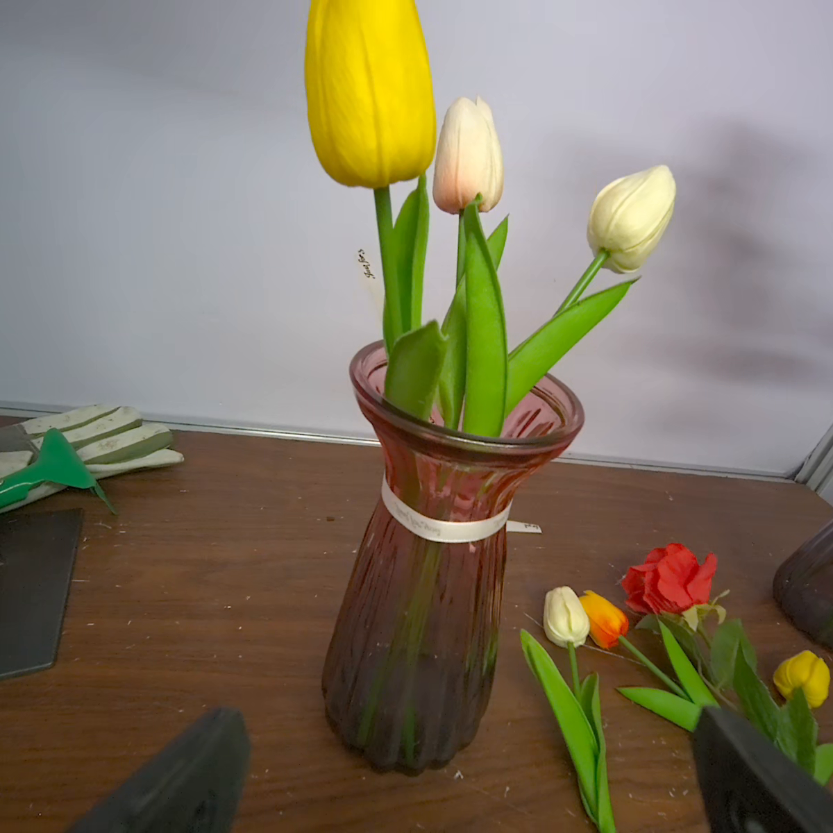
If this picture were rotated 180 degrees, would the yellow tulip seen at [368, 71] end up to the right or left of the cream tulip seen at [632, 206]?
Right.
If the orange tulip seen at [609, 626] were perfectly sharp in this shot, would any blur on the yellow tulip seen at [368, 71] come from it being behind the focus or in front of the focus?
In front of the focus.
Sliding the cream tulip seen at [632, 206] away from the yellow tulip seen at [368, 71]? Push it left or right, as the camera sees it?
Right.
Say the orange tulip seen at [609, 626] is blown rightward. Does it drift toward the edge or the middle of the image?
The edge.
Suppose the orange tulip seen at [609, 626] gets bumped leftward in the photo. Does that move it toward the centre?
Yes.
A laser rangefinder at the camera fires one pulse that strikes both the yellow tulip seen at [368, 71] and the orange tulip seen at [609, 626]. Does the reflection off the yellow tulip seen at [368, 71] come back earlier?
Yes.
